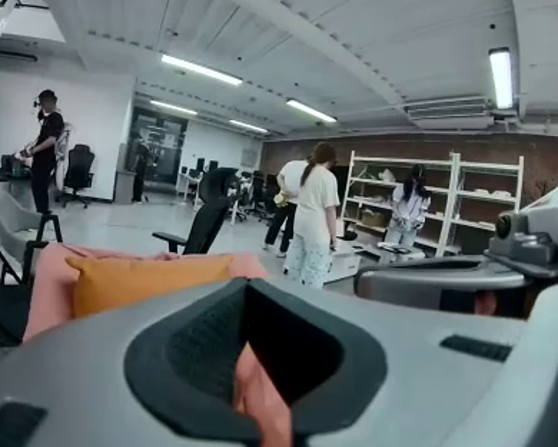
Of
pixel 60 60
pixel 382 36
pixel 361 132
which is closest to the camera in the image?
pixel 382 36

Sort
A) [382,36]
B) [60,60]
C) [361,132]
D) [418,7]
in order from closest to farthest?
[418,7], [382,36], [60,60], [361,132]

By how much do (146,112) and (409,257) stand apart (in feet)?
18.158

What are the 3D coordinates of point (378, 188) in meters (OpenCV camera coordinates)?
(2.110, -0.673, 4.395)

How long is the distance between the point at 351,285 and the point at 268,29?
337.9cm

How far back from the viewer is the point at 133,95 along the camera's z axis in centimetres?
357.1

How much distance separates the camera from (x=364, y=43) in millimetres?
1954

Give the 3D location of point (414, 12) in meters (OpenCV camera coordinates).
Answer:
(1.395, -1.860, 1.279)

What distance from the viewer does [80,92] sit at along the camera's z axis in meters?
2.516

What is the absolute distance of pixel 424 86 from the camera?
2.645 metres

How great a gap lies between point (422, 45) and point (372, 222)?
301.6cm

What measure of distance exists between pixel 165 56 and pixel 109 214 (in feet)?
9.385

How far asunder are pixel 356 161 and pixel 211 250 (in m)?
3.569

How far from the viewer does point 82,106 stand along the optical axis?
2643mm

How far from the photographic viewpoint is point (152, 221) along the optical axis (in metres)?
3.512

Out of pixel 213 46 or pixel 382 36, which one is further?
pixel 213 46

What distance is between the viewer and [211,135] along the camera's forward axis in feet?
15.508

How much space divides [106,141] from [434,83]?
232.04 inches

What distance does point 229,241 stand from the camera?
11.960 feet

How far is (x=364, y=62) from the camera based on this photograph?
7.719 feet

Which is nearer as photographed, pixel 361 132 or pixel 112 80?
pixel 112 80

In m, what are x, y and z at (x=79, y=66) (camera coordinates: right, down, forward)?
(-3.753, -2.785, 2.284)
